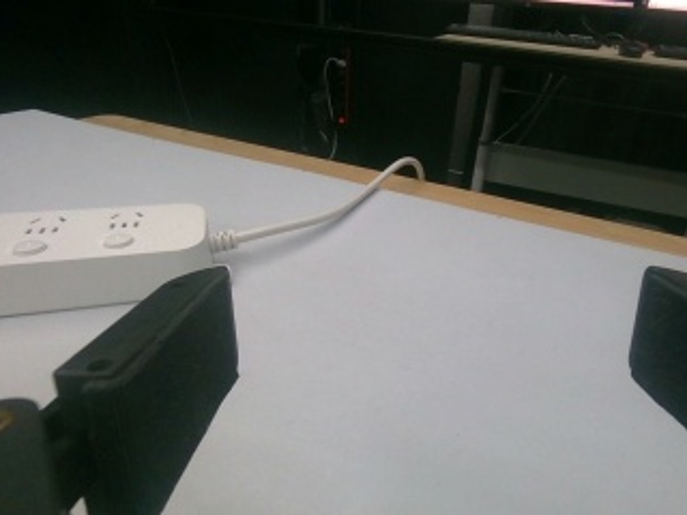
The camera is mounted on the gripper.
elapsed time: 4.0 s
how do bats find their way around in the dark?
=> many bats use echolocation, making high-pitched sounds and listening for the echoes.
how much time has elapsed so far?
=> 4.0 seconds
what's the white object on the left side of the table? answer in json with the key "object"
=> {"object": "power strip"}
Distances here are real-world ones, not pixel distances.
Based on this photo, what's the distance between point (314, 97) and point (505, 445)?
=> 198.8 cm
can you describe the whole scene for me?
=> two dark gripper jaws frame a table with a pale surface and a wood-coloured edge. a white power strip sits on the left, with its cord running over the far edge. the background is dark, with another desk and part of a lit screen at the upper right.
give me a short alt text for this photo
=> a robot gripper's dark jaws open over a pale tabletop in a dim room.
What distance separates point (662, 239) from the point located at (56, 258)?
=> 48.0 cm
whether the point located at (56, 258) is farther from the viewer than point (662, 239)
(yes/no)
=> no
